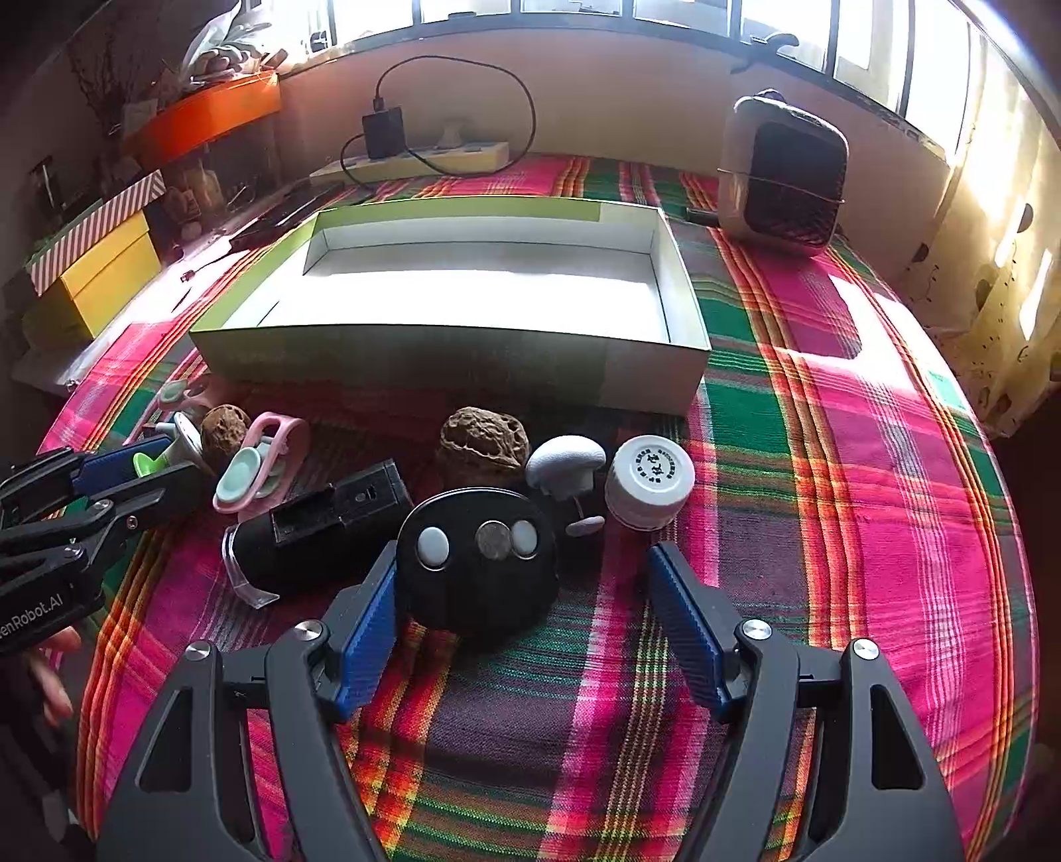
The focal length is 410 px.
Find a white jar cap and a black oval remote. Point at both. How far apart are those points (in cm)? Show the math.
White jar cap: pixel (650, 477), depth ≈ 12.0 cm
Black oval remote: pixel (477, 557), depth ≈ 10.5 cm
Offset in the image plane ≈ 5.4 cm
Depth offset = 12.0 - 10.5 = 1.5 cm
Straight-line distance = √(offset in the image plane² + depth offset²) = √(5.4² + 1.5²) = 5.6 cm
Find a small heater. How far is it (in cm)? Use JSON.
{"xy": [782, 169], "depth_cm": 21.1}
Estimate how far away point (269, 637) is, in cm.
10.3
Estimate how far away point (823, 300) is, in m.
0.231
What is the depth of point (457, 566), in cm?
10.4
